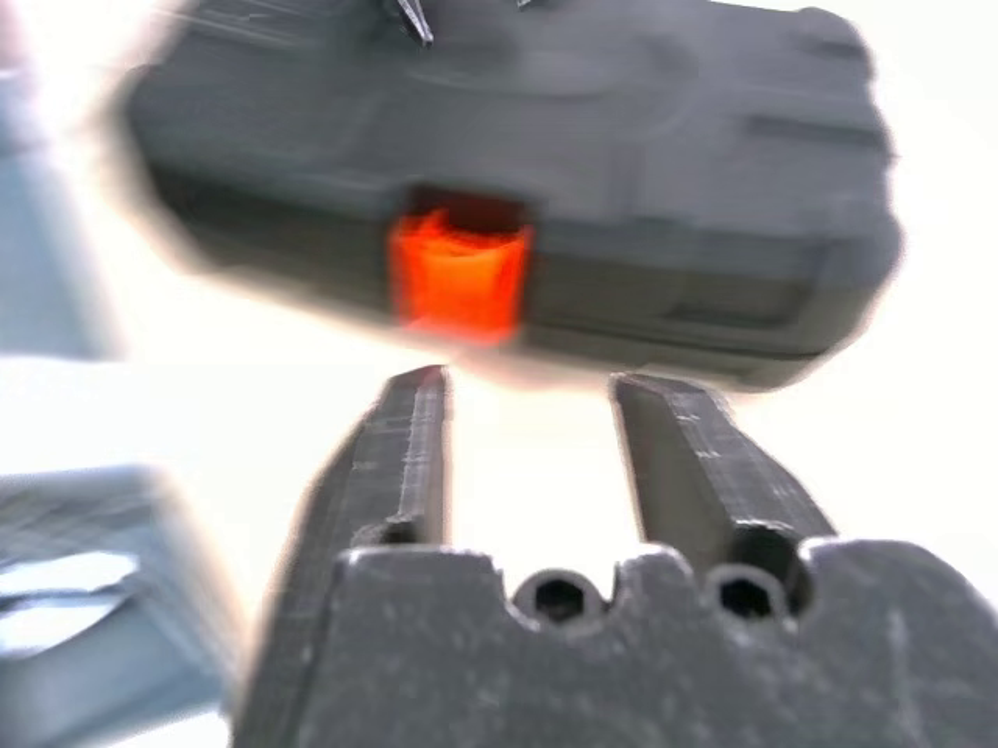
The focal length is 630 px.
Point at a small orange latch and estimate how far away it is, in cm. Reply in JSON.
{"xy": [456, 279], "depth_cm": 16.5}
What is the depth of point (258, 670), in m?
0.057
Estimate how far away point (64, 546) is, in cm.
17.5
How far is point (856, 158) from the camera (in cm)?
17.6
